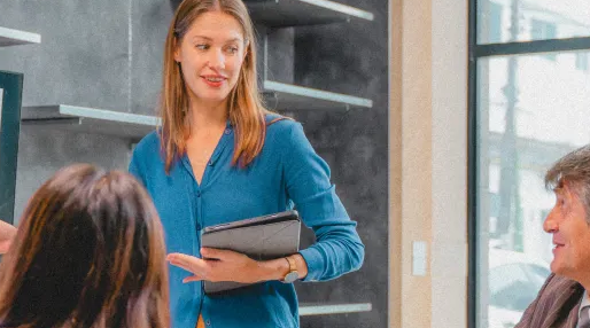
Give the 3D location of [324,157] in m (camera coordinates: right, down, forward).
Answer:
(0.11, -0.02, 4.70)

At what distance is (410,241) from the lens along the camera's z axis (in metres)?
4.50

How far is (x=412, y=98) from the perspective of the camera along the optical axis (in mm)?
4528

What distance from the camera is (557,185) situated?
6.66ft

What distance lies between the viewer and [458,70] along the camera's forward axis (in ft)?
15.5

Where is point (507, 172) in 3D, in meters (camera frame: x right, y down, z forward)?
(0.80, 0.03, 4.76)

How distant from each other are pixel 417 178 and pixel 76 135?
4.69 feet

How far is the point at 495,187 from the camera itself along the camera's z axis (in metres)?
4.77

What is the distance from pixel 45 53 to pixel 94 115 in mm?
493

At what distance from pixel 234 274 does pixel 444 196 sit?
91.7 inches

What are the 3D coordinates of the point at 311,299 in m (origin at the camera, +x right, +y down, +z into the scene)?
(0.06, 0.50, 4.60)

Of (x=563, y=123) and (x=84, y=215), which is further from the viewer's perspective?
(x=563, y=123)

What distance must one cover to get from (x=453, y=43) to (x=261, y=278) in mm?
2439

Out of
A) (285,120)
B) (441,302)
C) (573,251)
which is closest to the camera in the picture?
(573,251)

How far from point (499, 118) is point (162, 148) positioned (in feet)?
7.83

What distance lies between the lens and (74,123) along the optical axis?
3.19 meters

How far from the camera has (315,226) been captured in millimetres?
2677

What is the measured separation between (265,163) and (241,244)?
270 millimetres

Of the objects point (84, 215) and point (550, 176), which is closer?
point (84, 215)

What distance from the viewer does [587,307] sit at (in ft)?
6.52

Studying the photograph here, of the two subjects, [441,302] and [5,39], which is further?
[441,302]

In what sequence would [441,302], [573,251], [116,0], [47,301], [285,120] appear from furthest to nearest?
[441,302] → [116,0] → [285,120] → [573,251] → [47,301]

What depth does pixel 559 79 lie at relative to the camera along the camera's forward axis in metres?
4.69
